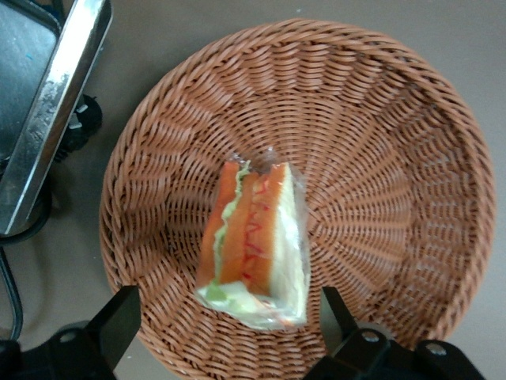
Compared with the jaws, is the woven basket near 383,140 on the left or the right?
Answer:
right
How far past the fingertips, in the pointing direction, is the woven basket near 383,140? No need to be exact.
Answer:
11 centimetres
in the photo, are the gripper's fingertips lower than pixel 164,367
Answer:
no
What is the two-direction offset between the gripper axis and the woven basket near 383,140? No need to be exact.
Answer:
right by 12 centimetres; up by 8 centimetres
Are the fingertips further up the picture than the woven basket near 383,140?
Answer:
no
